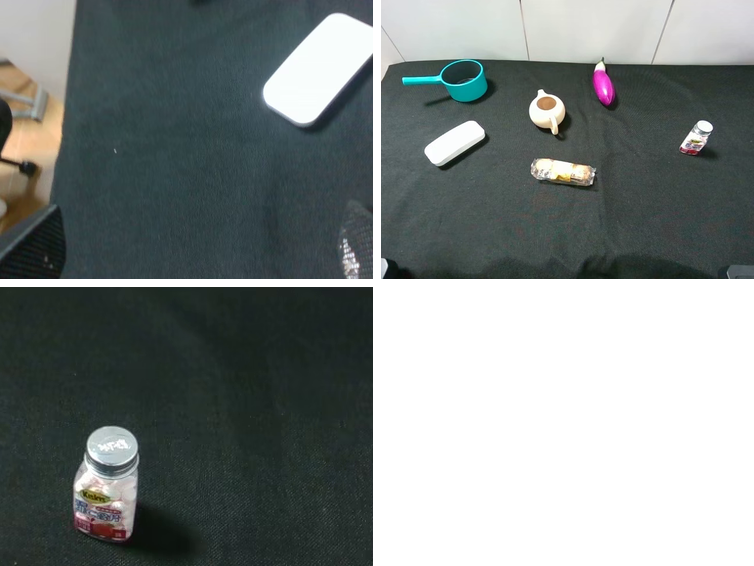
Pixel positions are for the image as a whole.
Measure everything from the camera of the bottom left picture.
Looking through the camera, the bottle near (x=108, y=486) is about 33.9 centimeters away.
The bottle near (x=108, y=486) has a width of 4.3 centimeters.
